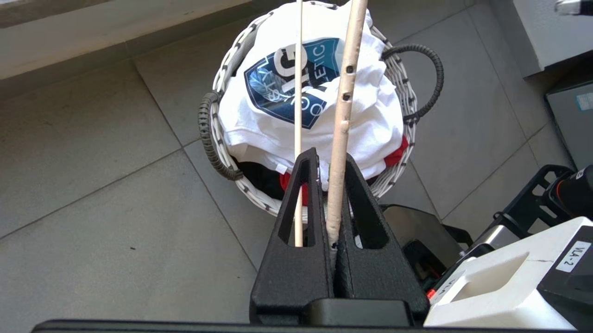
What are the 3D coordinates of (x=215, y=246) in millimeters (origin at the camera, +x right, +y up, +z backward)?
(-204, -192, -756)

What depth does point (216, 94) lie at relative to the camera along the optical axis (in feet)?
1.436

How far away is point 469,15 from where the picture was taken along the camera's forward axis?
3.918 feet

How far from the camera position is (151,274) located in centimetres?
69.6

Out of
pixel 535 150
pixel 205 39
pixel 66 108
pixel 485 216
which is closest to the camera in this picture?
pixel 66 108

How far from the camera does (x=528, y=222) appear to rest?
0.569 meters

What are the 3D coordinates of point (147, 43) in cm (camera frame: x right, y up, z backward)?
(-34.7, 29.4, -70.0)

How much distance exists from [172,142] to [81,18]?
0.994 ft

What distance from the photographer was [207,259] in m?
0.747

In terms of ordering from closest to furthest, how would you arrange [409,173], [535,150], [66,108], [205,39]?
[66,108] → [205,39] → [409,173] → [535,150]

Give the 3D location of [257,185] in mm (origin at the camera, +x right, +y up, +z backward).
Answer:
(-68, -28, -521)

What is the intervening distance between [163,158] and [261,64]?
439 mm

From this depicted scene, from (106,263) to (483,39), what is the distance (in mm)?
1495

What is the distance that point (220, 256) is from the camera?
76.0cm

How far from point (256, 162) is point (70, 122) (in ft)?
1.533

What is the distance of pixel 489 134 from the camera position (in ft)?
3.934

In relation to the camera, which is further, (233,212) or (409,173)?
(409,173)

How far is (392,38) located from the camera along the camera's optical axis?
1.039 m

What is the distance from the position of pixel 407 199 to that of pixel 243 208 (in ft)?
1.807

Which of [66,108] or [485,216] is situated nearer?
[66,108]

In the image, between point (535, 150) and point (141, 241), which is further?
point (535, 150)

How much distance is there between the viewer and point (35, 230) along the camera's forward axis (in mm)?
620

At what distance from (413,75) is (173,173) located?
2.798 feet
